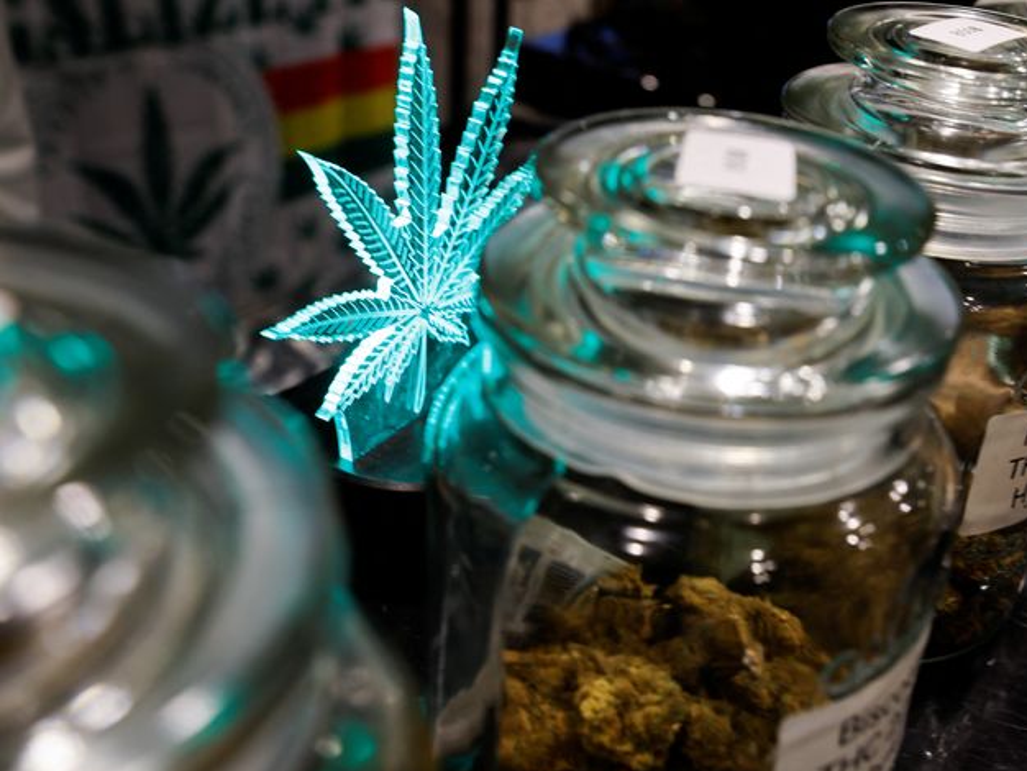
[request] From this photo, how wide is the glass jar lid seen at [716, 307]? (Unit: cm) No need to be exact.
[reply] About 10 centimetres, judging by the image.
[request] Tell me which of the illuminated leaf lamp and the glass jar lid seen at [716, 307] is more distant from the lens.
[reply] The illuminated leaf lamp is the more distant one.
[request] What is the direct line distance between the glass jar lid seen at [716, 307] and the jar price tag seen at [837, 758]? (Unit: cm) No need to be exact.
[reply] It comes to 11 centimetres.
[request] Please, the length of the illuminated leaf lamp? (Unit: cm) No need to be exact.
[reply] It's 14 centimetres long.
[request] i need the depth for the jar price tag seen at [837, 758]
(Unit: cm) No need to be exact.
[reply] Somewhere near 45 centimetres.
